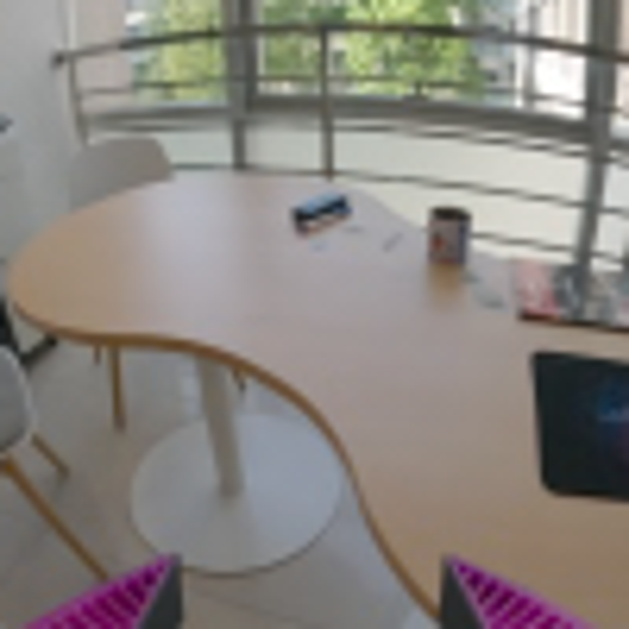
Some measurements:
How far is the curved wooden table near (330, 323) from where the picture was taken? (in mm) 765 mm
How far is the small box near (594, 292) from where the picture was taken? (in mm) 829 mm
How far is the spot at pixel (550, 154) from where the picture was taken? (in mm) 2010 mm
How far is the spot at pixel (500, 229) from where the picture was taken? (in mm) 2237 mm
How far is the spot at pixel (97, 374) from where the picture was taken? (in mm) 1981 mm
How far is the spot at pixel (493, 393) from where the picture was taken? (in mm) 623 mm
